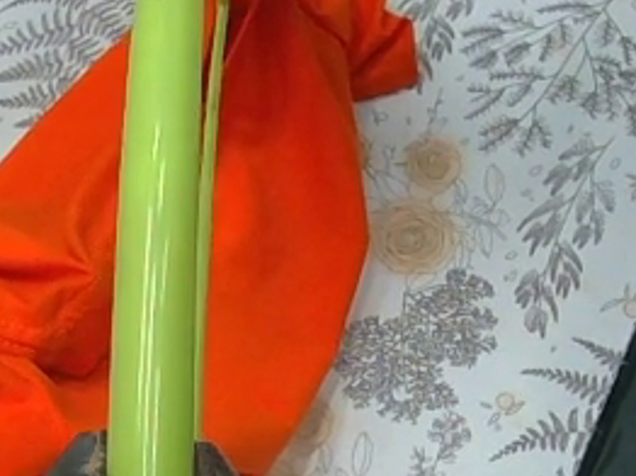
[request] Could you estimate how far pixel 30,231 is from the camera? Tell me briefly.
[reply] Maybe 390mm.
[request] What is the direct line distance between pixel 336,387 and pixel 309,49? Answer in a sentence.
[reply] It's about 159mm.
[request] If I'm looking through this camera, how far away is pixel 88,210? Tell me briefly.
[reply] Roughly 425mm.
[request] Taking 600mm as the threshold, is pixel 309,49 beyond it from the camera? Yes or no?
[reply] no
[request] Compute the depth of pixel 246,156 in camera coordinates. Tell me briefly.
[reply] Looks like 456mm.
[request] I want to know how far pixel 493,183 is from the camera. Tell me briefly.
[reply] 488mm, roughly.
